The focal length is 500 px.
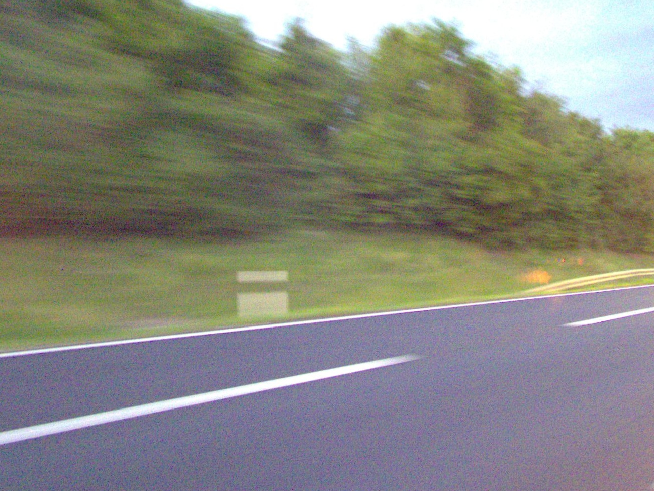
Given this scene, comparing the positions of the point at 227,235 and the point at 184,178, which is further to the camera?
the point at 227,235

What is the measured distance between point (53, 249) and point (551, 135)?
106 ft

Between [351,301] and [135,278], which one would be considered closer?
[135,278]

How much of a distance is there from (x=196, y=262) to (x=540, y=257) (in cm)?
1990

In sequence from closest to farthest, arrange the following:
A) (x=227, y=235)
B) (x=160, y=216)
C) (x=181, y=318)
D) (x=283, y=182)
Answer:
(x=181, y=318) → (x=160, y=216) → (x=227, y=235) → (x=283, y=182)

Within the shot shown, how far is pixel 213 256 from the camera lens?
48.7 feet

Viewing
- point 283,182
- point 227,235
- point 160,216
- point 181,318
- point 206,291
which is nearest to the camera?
point 181,318

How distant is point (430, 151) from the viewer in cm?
2205

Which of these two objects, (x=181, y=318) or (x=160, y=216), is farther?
(x=160, y=216)

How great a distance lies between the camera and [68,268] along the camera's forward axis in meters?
12.1

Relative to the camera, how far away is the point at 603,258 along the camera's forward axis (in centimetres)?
3115

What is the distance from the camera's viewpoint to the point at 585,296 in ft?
55.7

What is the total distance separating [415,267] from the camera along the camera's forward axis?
781 inches

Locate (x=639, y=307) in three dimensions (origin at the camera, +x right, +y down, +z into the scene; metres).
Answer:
(8.55, 1.63, 13.57)

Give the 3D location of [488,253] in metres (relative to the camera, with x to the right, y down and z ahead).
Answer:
(8.06, 0.37, 24.79)

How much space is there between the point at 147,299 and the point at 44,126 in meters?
5.63

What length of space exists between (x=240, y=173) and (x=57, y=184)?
663 centimetres

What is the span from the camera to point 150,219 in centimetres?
1457

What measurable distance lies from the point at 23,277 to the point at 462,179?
17.4 m

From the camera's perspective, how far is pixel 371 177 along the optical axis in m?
19.4

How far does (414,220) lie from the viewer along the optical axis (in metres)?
22.1

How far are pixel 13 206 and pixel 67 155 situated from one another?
1914mm

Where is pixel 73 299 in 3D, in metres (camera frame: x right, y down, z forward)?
(-5.72, 1.18, 11.29)
